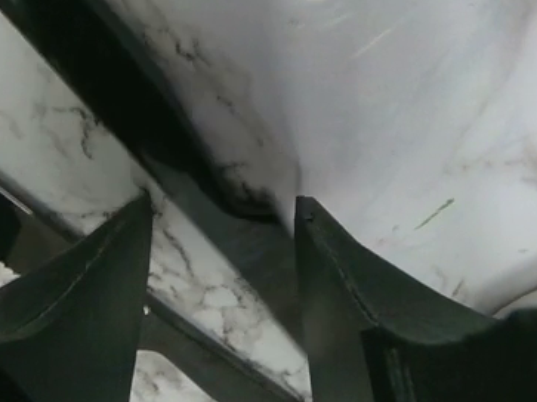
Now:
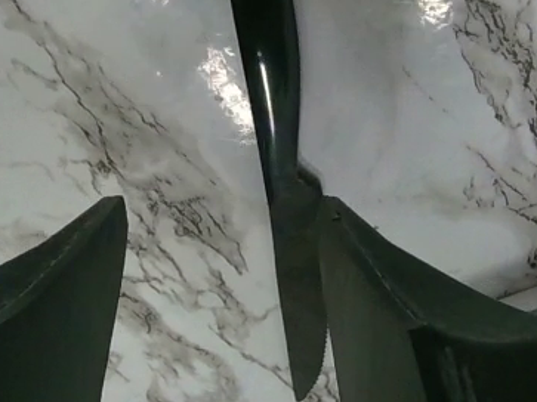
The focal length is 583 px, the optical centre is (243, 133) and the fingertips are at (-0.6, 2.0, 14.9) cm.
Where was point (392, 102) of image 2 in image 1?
[519, 38]
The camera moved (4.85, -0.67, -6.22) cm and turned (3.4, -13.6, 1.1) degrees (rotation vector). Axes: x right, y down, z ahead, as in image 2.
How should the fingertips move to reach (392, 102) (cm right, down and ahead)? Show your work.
Match in image 1: (519, 38)
Lens distortion: small
Without the rotation = (519, 38) rotated by (-3.4, 13.6, -1.1) degrees = (708, 54)
Shift in x = 708 - 392 = 316 px
Pixels from centre = 708 - 243 = 465 px
Depth = (focal length × move right - pixels from centre × move ahead) / shift = (583 × 4.85 - 465 × (-6.22)) / 316 = (2827.55 - (-2892.3)) / 316 = 5719.85 / 316 = 18.1 cm
Right of the camera = (x - centre x) × depth / focal length = (392 - 243) × 18.1 / 583 = 4.6 cm
Down from the camera = (y - centre y) × depth / focal length = (102 - 133) × 18.1 / 583 = -1.0 cm
From the fingertips = (right, down, depth) - fingertips = (4.6, -1.0, 18.1) - (-0.6, 2.0, 14.9) = (5.2, -3.0, 3.2) cm
Would closing now pinch that exact spot? no
